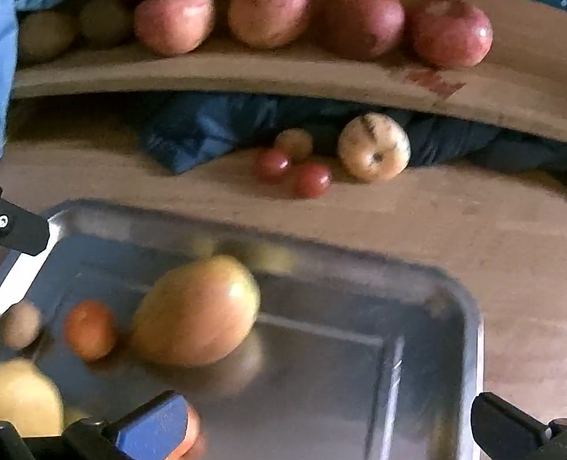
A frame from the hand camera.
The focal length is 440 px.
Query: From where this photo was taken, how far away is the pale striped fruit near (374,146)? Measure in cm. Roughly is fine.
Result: approx. 30 centimetres
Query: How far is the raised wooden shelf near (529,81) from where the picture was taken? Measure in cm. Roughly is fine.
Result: approx. 33 centimetres
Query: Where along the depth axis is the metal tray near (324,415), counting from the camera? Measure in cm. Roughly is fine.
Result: approx. 21 centimetres
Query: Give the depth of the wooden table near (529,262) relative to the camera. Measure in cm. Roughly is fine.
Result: approx. 28 centimetres
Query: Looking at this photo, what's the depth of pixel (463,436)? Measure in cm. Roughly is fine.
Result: approx. 19 centimetres
